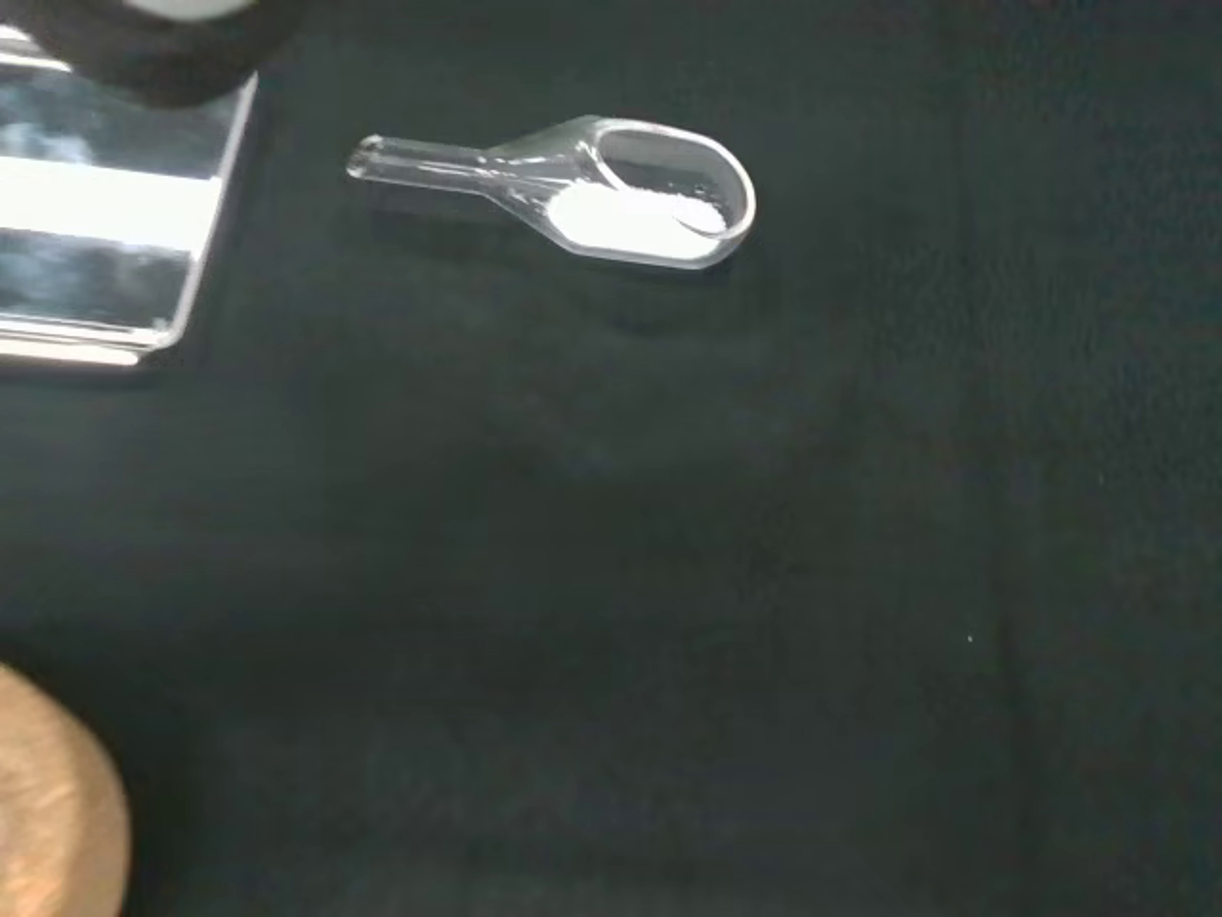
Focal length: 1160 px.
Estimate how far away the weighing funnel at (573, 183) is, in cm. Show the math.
Physical size ≈ 11.2 cm
Endpoints: (354, 152), (754, 209)
Size in pixels = √((754 - 354)² + (209 - 152)²) = 404 px
Distance from the camera = focal length × physical size / size in pixels = 1160 × 11.2 / 404 = 32.2 cm
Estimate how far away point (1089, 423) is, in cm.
30.2
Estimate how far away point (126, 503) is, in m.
0.276
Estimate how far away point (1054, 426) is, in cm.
30.0
